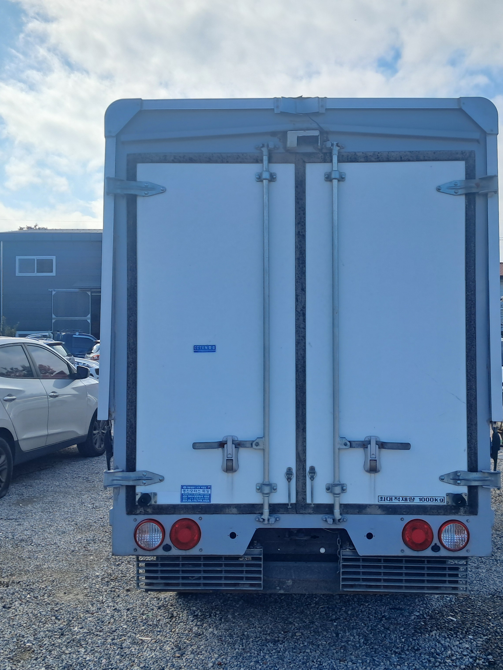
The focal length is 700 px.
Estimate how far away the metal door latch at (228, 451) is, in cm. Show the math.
Edges: (192, 445), (263, 445)
Physical size: about 31.9 cm
Size in the image = 263 - 192 = 71 px
Depth = focal length * physical size / size in the image = 700 * 31.9 / 71 = 314.5 cm
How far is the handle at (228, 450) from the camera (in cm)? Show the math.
Edges: (192, 445), (263, 445)
Physical size: about 31.9 cm
Size in the image = 263 - 192 = 71 px
Depth = focal length * physical size / size in the image = 700 * 31.9 / 71 = 314.5 cm
